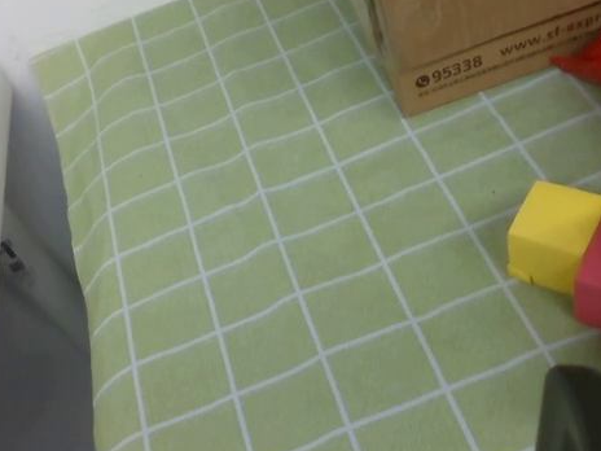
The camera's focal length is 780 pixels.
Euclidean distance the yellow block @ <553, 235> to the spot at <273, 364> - 15.1 centimetres
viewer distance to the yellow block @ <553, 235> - 36.2 centimetres
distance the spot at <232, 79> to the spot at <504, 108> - 19.7 centimetres
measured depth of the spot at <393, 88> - 48.5 centimetres
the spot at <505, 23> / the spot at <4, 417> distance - 83.3 centimetres
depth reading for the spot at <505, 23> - 43.8 centimetres
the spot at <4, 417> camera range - 100.6 centimetres
